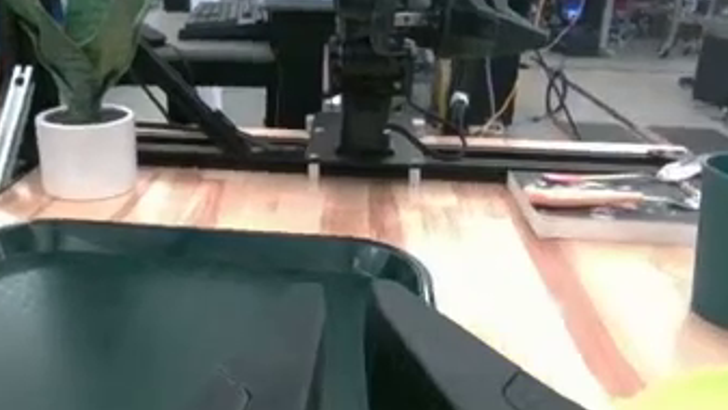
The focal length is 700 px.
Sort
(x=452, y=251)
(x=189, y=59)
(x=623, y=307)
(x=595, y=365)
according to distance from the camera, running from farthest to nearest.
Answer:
(x=189, y=59)
(x=452, y=251)
(x=623, y=307)
(x=595, y=365)

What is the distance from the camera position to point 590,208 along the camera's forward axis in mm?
668

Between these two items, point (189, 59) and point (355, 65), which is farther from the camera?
point (189, 59)

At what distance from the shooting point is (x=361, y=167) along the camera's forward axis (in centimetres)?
74.5

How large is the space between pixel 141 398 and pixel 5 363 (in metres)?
0.093

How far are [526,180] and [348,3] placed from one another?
0.257 meters

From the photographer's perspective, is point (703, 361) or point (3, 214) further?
point (3, 214)

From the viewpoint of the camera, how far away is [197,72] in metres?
1.109

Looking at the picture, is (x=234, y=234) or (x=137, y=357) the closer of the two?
(x=137, y=357)

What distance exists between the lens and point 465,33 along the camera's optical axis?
583 millimetres

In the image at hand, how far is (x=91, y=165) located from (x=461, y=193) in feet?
1.207

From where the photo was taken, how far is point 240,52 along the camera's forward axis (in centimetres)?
112.7

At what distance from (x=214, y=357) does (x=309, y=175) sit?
1.185ft

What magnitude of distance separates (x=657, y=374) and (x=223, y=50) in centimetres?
87.1

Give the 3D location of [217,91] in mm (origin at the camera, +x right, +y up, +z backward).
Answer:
(-251, 193, -1165)

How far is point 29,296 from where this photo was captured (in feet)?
1.531

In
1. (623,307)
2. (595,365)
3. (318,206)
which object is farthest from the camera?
(318,206)

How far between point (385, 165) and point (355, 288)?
0.258 meters

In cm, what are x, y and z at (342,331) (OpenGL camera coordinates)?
(-1.5, -8.2, -45.7)

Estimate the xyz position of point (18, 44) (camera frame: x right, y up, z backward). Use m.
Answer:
(-0.375, 0.175, -0.715)

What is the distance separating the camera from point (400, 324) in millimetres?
88

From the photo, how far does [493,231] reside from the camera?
2.103ft

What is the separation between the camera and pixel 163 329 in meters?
0.442
